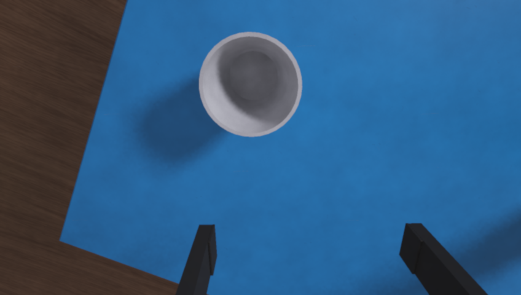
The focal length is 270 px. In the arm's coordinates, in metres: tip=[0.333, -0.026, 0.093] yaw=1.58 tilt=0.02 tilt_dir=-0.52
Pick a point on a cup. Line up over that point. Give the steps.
Cup: at (250, 84)
Where the gripper would land: (285, 138)
Offset right in the image: about -0.038 m
Offset up in the image: about 0.063 m
Image right, in the arm's axes = (cos(yaw), sin(yaw)) = (cos(1.58), sin(1.58)) = (-0.009, 1.000)
Image up, in the arm's axes = (-sin(yaw), cos(yaw)) = (-1.000, -0.009)
Move = offset right * image right + offset up * image up = -0.038 * (-0.009, 1.000) + 0.063 * (-1.000, -0.009) = (-0.063, -0.039) m
Goal = tip + move = (0.333, -0.026) + (-0.063, -0.039) = (0.270, -0.065) m
Distance to move = sqrt((-0.063)^2 + (-0.039)^2) = 0.074 m
Already lined up (within 0.02 m)? 0.074 >= 0.02, so no
